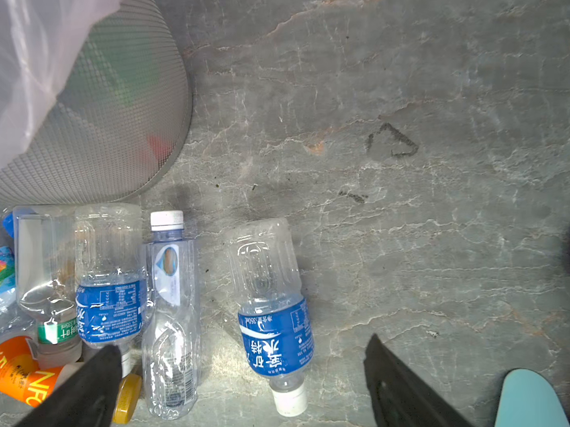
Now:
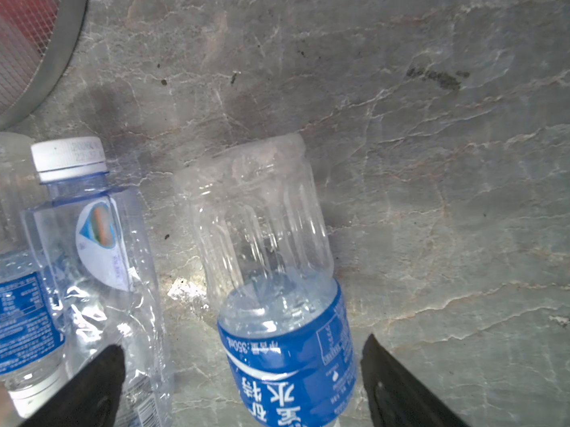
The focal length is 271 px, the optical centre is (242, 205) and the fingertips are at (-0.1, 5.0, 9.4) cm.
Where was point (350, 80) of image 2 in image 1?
[312, 193]
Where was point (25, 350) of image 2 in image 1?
[123, 327]
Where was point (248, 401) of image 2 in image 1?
[254, 356]
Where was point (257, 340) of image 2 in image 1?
[261, 315]
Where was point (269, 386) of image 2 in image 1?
[266, 342]
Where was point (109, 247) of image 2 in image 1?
[170, 275]
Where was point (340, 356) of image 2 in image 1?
[303, 331]
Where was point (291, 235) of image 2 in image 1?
[281, 269]
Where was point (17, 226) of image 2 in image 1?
[133, 253]
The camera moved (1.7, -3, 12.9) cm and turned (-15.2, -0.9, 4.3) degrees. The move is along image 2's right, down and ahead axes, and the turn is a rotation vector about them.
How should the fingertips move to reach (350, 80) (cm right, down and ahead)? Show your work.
Match in image 1: (312, 193)
Lens distortion: small
Corrected for the turn = (312, 193) rotated by (15.2, 0.9, -4.3) degrees = (316, 112)
Parallax in x = 316 - 350 = -34 px
Pixels from centre = 316 - 242 = 74 px
Depth = (focal length · move right - pixels from centre · move ahead) / parallax = (271 · 1.7 - 74 · 12.9) / (-34) = (460.7 - 954.6) / (-34) = -493.9 / (-34) = 14.5 cm
Right of the camera ≈ 5.8 cm
Down from the camera ≈ -6.3 cm
Offset = (right, down, depth) - fingertips = (5.8, -6.3, 14.5) - (-0.1, 5.0, 9.4) = (5.9, -11.3, 5.1) cm
Would the fingertips close on that exact spot? no
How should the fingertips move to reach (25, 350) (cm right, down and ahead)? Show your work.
Match in image 1: (123, 327)
Lens distortion: small
Corrected for the turn = (123, 327) rotated by (15.2, 0.9, -4.3) degrees = (143, 255)
Parallax in x = 143 - 25 = 118 px
Pixels from centre = 143 - 242 = -99 px
Depth = (focal length · move right - pixels from centre · move ahead) / parallax = (271 · 1.7 - (-99) · 12.9) / 118 = (460.7 - (-1277.1)) / 118 = 1737.8 / 118 = 14.7 cm
Right of the camera ≈ -11.8 cm
Down from the camera ≈ 7.4 cm
Offset = (right, down, depth) - fingertips = (-11.8, 7.4, 14.7) - (-0.1, 5.0, 9.4) = (-11.7, 2.4, 5.3) cm
Would the fingertips close on that exact spot? no
